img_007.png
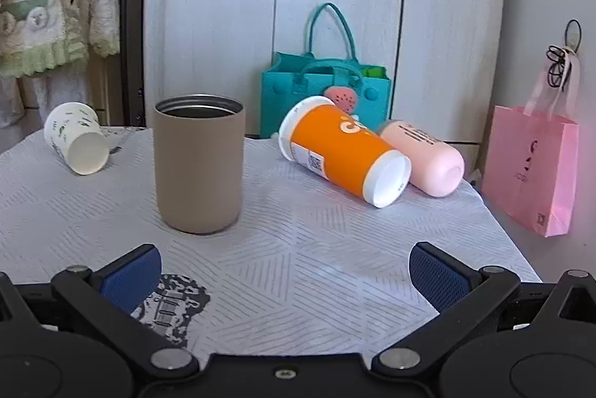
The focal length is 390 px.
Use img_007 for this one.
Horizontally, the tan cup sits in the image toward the left.
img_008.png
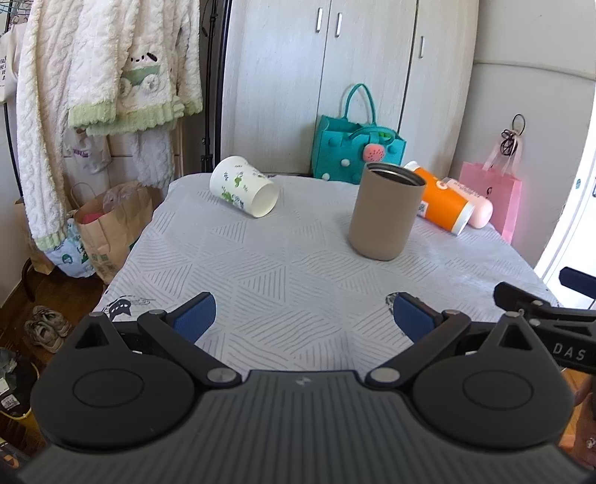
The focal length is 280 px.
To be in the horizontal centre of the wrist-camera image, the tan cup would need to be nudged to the left.
